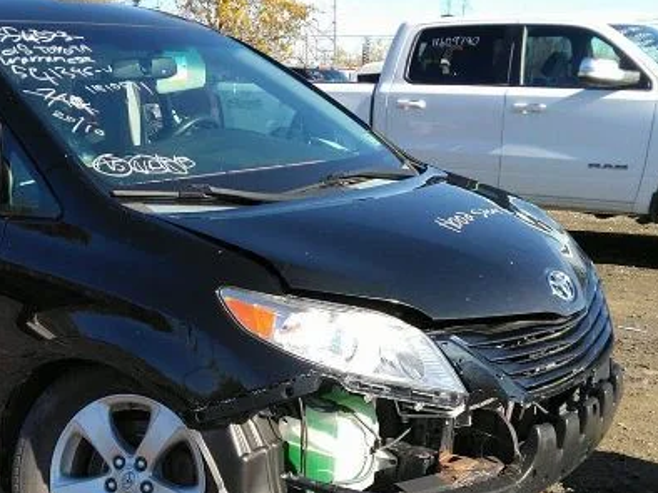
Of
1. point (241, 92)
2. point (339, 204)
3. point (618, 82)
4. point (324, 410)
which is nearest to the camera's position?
point (324, 410)

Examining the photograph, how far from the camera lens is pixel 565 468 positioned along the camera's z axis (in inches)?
131

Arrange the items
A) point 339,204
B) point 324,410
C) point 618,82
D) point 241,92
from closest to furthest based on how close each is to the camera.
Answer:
point 324,410
point 339,204
point 241,92
point 618,82

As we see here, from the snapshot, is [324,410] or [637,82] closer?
[324,410]

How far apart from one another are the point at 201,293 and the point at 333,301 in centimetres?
36

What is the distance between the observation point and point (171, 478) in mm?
3112

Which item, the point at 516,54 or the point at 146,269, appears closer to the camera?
the point at 146,269

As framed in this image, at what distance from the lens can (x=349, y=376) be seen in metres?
2.89

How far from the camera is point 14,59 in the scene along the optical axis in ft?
11.8

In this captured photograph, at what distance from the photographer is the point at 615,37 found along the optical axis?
922 cm

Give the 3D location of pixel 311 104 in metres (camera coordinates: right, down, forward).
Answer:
(-0.08, -0.59, 4.66)

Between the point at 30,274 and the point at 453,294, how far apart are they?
125 cm

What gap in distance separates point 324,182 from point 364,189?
14 centimetres

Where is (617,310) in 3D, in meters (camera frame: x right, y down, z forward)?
(1.87, 0.43, 7.47)

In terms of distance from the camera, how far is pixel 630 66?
9169mm

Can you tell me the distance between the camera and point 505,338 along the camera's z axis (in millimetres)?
3209

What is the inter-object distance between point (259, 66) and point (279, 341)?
2.15m

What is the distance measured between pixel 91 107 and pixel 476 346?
1496mm

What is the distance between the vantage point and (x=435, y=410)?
2.97 metres

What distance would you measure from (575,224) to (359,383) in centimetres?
911

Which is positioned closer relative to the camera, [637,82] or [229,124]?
[229,124]

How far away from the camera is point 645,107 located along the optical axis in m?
9.00

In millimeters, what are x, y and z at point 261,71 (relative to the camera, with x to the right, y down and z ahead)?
(-293, -739, 4724)
